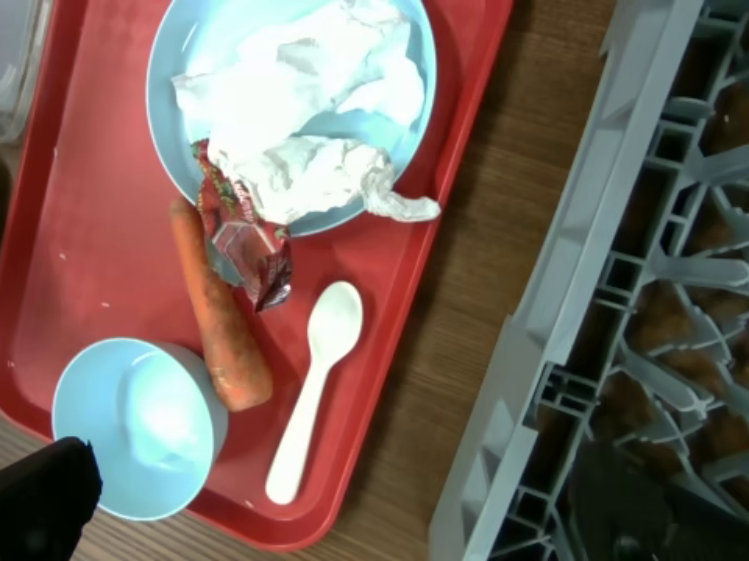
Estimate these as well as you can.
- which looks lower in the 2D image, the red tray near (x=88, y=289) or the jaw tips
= the jaw tips
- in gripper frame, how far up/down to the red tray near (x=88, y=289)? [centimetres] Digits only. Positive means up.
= -9.1
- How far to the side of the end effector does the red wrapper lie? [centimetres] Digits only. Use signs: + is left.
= 5.1
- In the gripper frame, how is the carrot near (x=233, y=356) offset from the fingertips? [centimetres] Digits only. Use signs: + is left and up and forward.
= (6.1, -10.1, 19.1)
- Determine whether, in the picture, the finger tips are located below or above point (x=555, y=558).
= above
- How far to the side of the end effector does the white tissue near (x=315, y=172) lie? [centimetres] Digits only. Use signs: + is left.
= 0.9
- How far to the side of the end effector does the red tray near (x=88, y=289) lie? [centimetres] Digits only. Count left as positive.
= 18.2
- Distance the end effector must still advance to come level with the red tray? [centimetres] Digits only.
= 26.6
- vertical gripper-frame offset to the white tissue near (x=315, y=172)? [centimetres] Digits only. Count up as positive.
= 0.8
